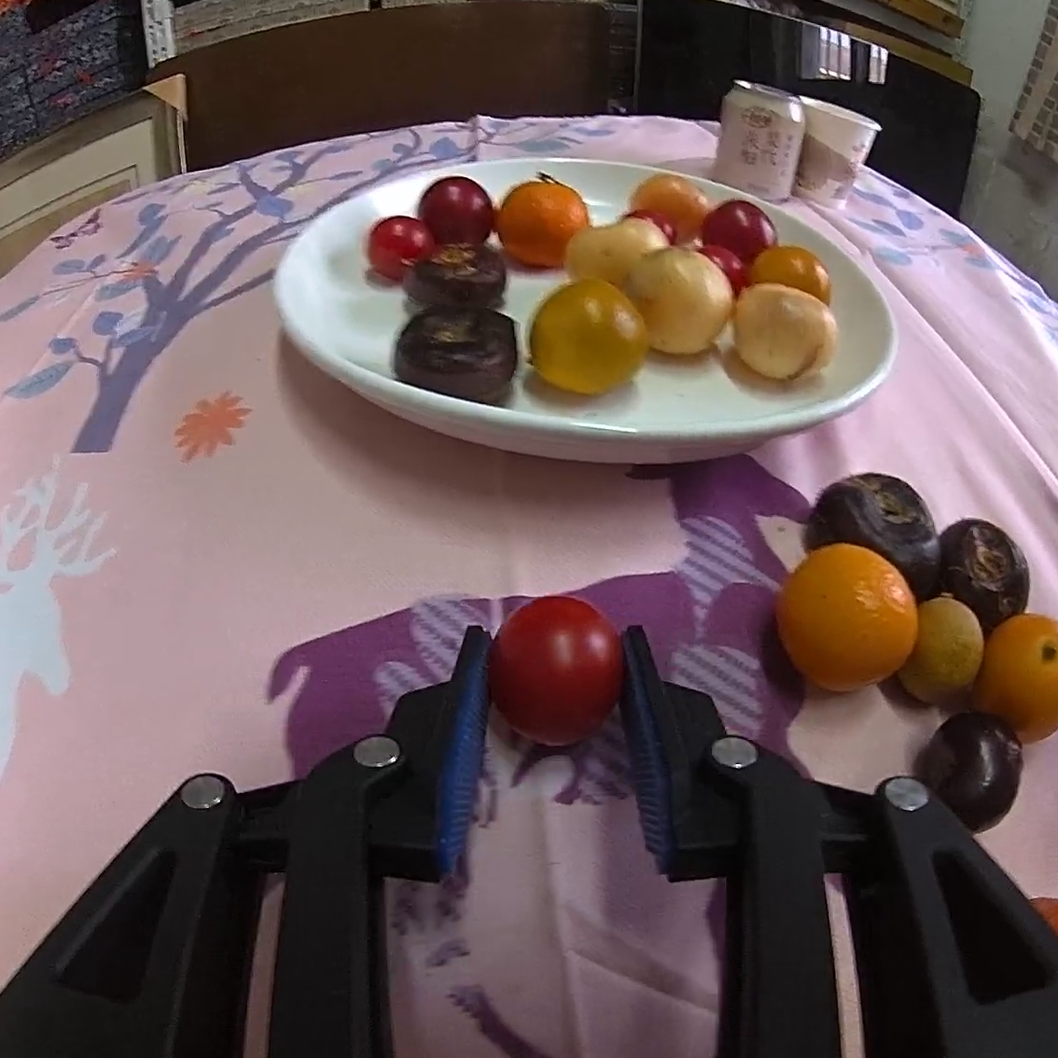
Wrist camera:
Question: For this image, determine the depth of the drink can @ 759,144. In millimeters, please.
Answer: ~344 millimeters

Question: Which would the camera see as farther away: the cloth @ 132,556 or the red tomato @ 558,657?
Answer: the cloth

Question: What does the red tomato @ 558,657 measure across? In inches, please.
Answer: ~1.1 inches

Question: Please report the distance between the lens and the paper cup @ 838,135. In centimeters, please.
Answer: ~33.6 centimeters

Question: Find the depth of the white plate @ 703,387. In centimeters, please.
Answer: ~19.7 centimeters

